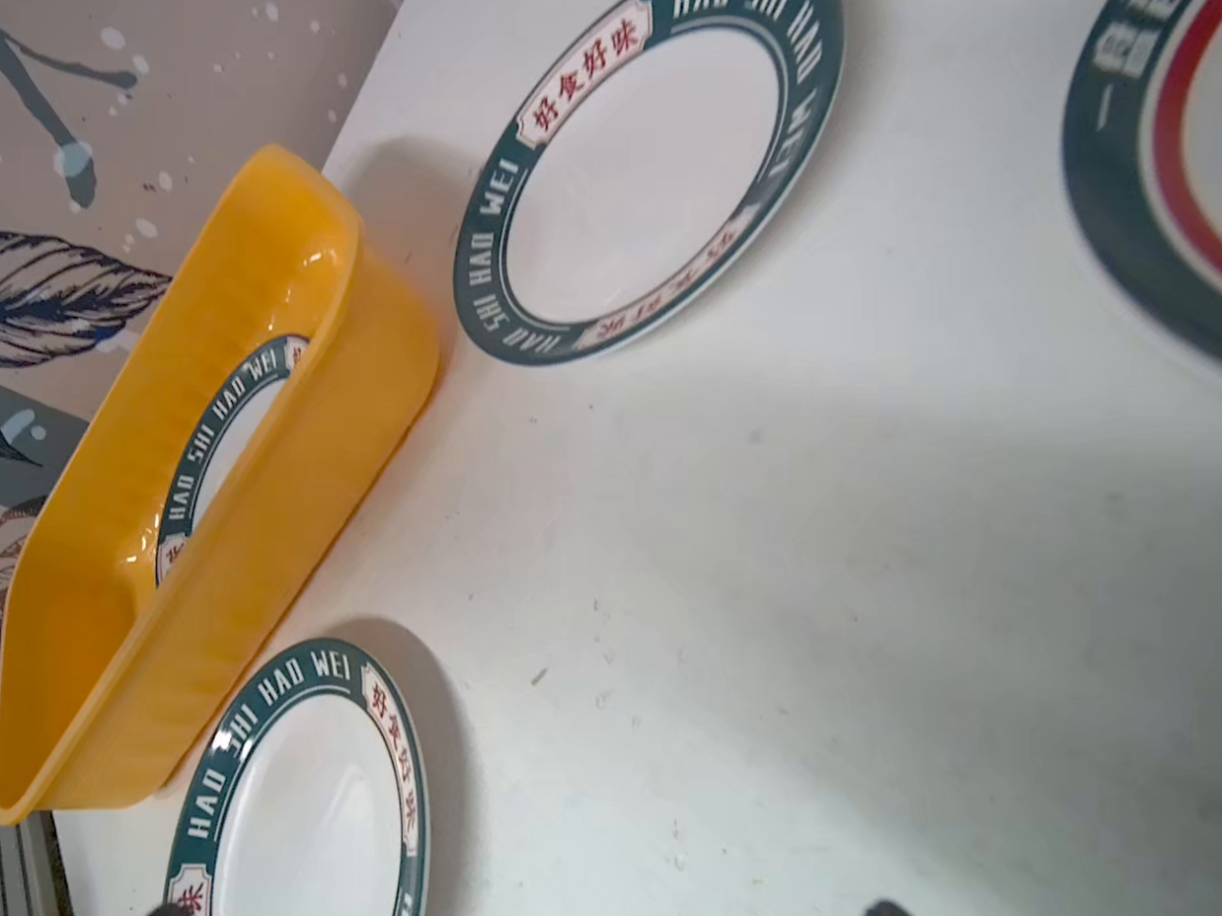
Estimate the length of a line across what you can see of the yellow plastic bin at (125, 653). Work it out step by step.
True size ~ 31.3 cm
Opposite edges: (16, 823), (363, 233)
Apparent size = sqrt((363 - 16)**2 + (823 - 233)**2) = 684 px
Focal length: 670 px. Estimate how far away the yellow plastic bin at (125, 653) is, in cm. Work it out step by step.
Distance = focal length * true size / apparent size = 670 * 31.3 / 684 = 30.7 cm
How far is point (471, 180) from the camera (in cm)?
38.0
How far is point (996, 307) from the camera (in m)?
0.18
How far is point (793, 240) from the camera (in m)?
0.23
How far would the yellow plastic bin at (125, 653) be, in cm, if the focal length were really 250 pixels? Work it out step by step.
Distance = focal length * true size / apparent size = 250 * 31.3 / 684 = 11.4 cm
